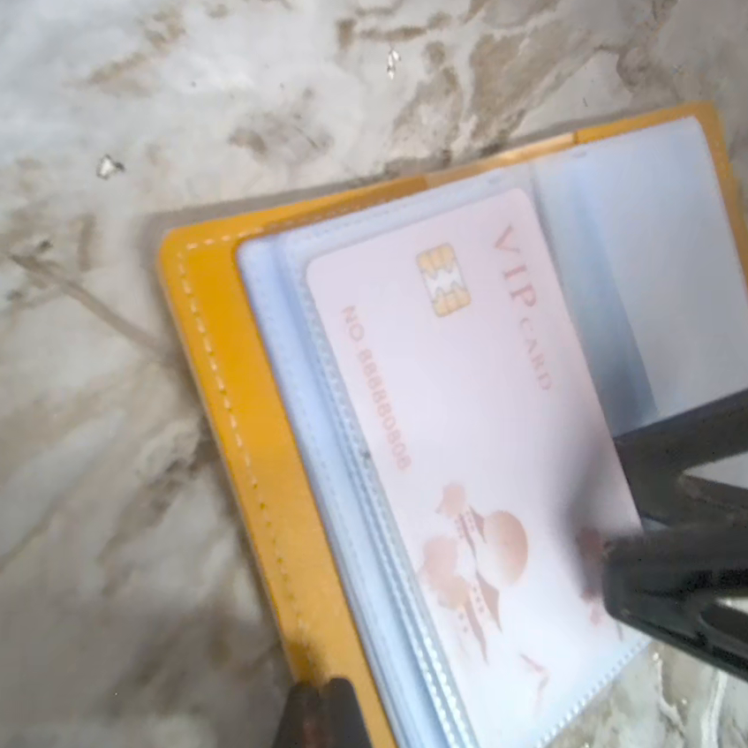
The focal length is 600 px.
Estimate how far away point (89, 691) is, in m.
0.085
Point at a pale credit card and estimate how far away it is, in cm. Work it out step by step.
Location: (439, 300)
Edges: (412, 223), (583, 697)
Apparent size = √((583 − 412)² + (697 − 223)²) = 504 px
True size ≈ 8.8 cm
Depth = focal length × true size ÷ apparent size = 600 × 8.8 ÷ 504 = 10.5 cm
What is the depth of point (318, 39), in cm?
11.6
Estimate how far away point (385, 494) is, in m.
0.098
